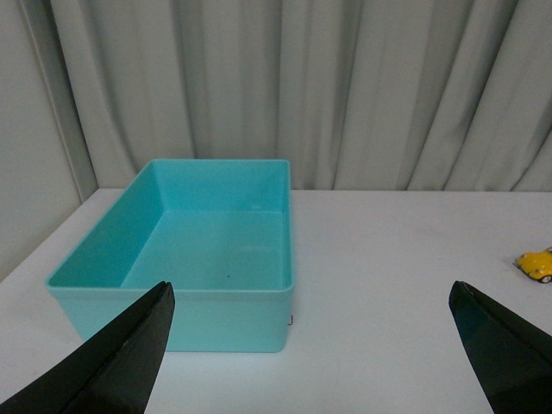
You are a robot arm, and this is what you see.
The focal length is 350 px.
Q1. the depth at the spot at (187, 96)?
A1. Its depth is about 22.4 inches.

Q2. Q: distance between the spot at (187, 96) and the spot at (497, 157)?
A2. ~21.7 inches

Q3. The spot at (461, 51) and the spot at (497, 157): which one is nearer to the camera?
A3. That would be the spot at (461, 51).

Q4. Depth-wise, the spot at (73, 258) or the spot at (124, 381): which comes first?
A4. The spot at (124, 381) is nearer.

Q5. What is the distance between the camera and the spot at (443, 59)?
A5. That's 21.6 inches.

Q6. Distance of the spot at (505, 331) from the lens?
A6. It's roughly 3.1 inches from the lens.

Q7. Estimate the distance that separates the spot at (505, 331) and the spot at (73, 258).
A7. About 15.7 inches, straight-line.

